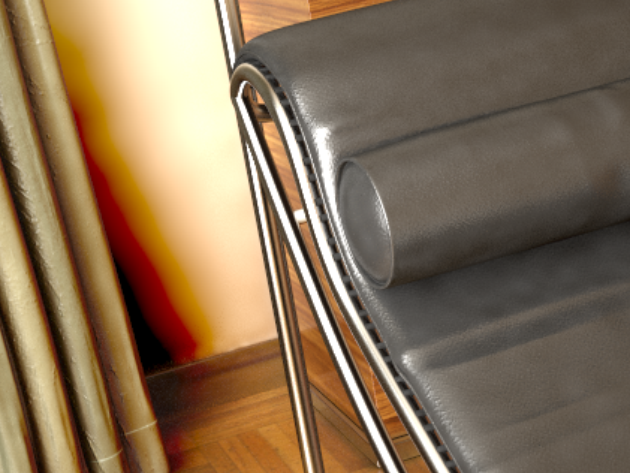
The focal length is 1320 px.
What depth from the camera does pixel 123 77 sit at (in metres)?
2.30

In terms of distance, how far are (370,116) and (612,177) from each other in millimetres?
242

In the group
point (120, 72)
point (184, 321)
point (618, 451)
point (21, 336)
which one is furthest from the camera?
point (184, 321)

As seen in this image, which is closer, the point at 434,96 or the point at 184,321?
the point at 434,96

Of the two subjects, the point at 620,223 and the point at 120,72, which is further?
the point at 120,72

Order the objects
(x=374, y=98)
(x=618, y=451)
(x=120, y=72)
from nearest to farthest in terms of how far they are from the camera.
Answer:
1. (x=618, y=451)
2. (x=374, y=98)
3. (x=120, y=72)

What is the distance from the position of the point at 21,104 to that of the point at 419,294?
872 millimetres

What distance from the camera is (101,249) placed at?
2095 millimetres

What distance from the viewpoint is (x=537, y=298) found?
4.27 ft

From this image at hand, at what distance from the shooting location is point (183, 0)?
231cm

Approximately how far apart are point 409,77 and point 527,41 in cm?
14

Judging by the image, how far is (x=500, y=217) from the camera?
124 cm

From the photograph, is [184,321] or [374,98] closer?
[374,98]

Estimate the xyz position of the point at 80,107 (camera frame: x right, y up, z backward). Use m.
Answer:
(-0.41, 0.23, -2.29)

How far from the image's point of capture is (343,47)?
1.39 meters

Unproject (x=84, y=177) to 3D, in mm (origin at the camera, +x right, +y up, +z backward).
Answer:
(-364, 94, -2066)

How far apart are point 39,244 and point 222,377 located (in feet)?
2.03

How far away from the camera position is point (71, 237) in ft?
6.79

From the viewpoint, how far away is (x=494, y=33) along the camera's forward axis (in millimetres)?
1415

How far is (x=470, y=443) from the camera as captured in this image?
1.18m

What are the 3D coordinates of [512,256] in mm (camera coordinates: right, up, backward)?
(194, -20, -1340)

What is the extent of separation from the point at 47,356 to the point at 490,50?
0.89 m

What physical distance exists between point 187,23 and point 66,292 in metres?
0.58
